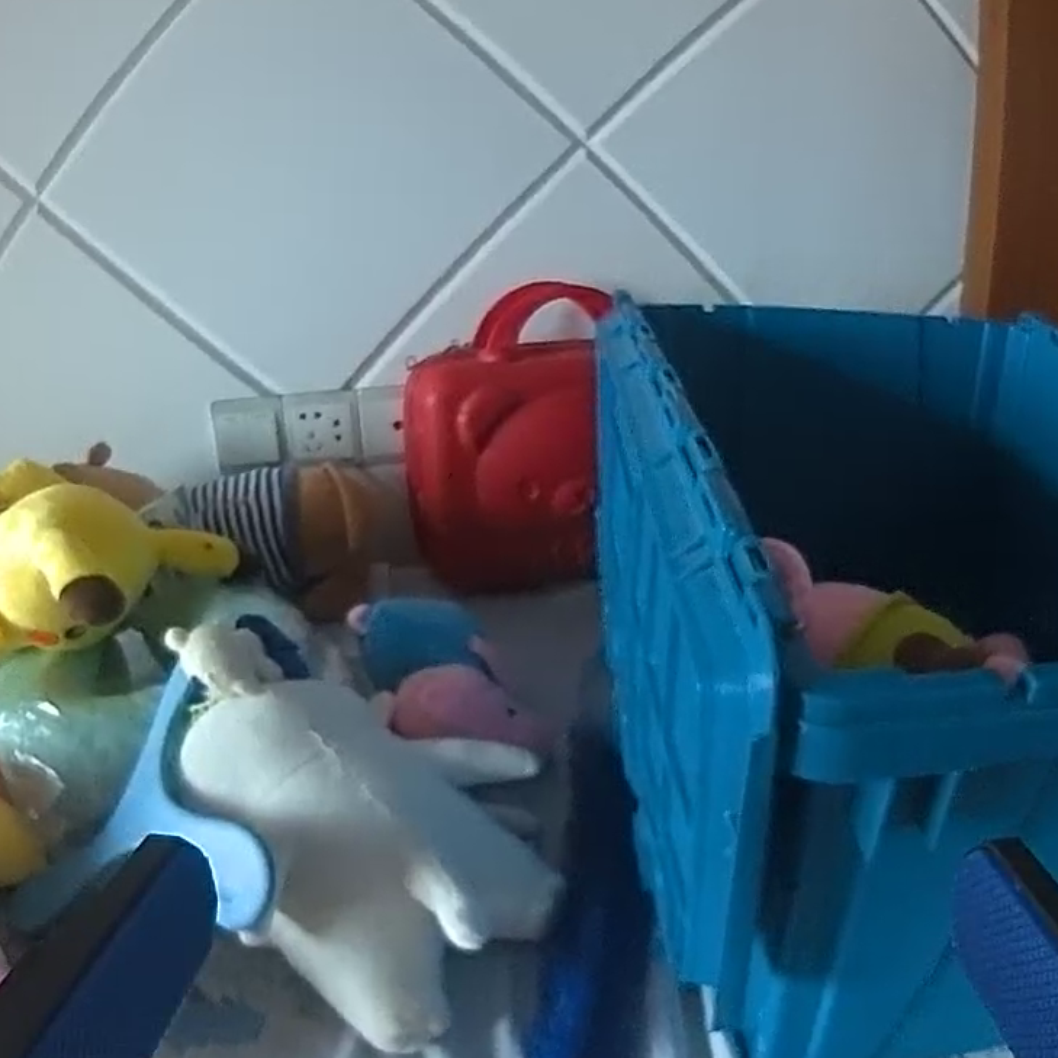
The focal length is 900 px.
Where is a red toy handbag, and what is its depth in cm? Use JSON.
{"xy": [495, 412], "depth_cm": 81.0}
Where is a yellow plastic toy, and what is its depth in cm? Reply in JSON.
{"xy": [35, 563], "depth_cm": 55.4}
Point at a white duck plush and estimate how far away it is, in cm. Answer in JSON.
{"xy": [389, 871], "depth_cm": 46.6}
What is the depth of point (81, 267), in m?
0.821
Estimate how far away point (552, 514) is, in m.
0.846
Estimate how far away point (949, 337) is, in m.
0.768
